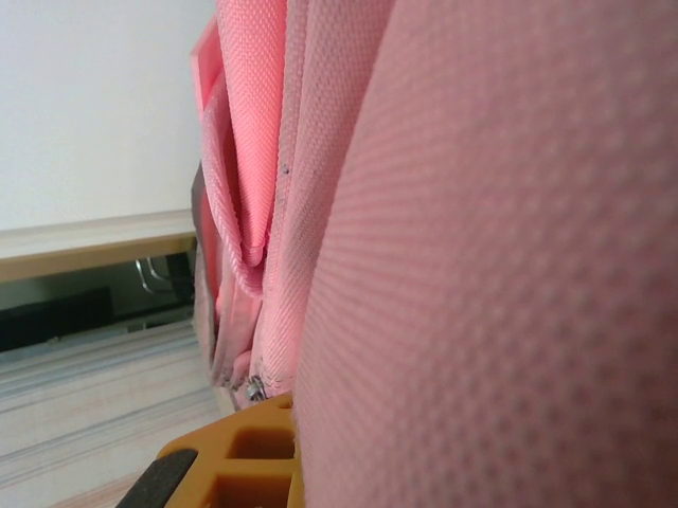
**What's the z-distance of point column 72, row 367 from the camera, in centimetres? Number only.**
73.0

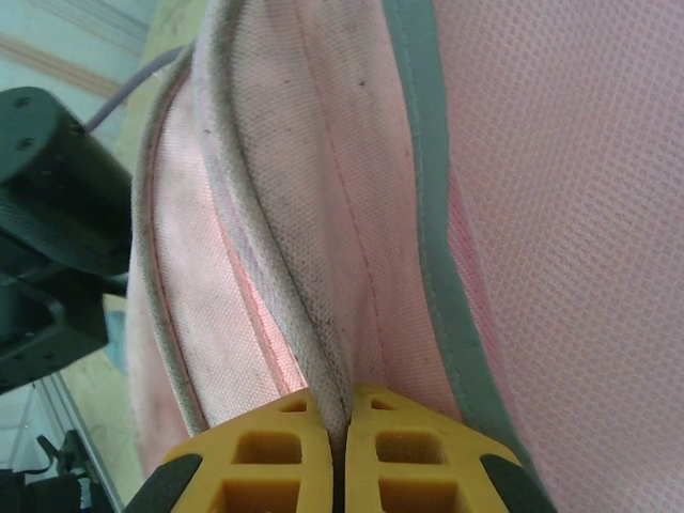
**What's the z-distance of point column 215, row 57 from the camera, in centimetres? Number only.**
8.3

